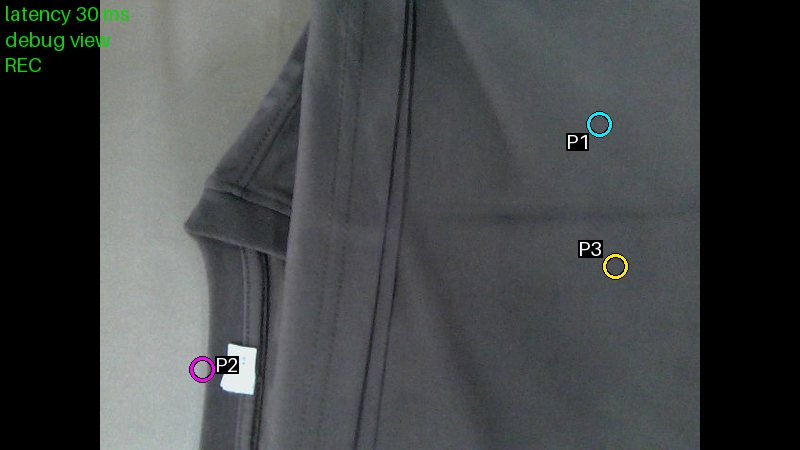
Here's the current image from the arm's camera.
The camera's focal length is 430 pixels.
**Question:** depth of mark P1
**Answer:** 16.9 cm

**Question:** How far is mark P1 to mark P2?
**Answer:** 18.6 cm

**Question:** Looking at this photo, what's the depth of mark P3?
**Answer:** 17.3 cm

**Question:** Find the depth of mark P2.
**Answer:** 17.7 cm

